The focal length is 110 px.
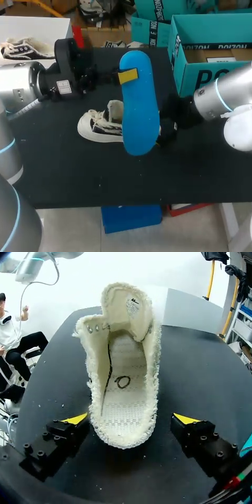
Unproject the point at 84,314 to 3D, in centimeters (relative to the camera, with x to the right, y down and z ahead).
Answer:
(-20.4, -30.2, 44.2)

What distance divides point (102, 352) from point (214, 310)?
0.464 meters

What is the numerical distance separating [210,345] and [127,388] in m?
0.324

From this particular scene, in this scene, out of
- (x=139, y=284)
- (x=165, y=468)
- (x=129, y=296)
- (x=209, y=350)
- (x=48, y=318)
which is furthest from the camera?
(x=48, y=318)

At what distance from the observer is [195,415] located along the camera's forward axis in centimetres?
13.6

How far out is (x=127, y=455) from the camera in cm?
10.8

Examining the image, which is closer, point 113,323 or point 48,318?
point 113,323

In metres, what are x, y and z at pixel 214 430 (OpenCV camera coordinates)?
(0.137, 0.083, 0.115)

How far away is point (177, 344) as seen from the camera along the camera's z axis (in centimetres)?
26.0

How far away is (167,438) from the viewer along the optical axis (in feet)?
0.392

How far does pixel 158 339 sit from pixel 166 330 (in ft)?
0.843

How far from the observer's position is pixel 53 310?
3.488ft

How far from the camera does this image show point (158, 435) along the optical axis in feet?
0.404

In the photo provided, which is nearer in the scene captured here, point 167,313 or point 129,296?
point 129,296

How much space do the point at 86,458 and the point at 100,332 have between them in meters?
0.169

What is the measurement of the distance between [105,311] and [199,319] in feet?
1.248

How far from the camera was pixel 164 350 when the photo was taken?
0.778 feet

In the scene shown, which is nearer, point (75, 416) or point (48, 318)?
point (75, 416)

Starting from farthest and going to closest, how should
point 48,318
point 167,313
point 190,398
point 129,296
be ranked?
point 48,318
point 167,313
point 190,398
point 129,296

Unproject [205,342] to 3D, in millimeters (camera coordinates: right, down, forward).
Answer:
(259, -117, 283)

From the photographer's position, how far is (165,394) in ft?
0.537

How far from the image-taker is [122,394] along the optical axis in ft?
0.496

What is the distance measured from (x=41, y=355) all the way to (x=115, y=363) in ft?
0.734
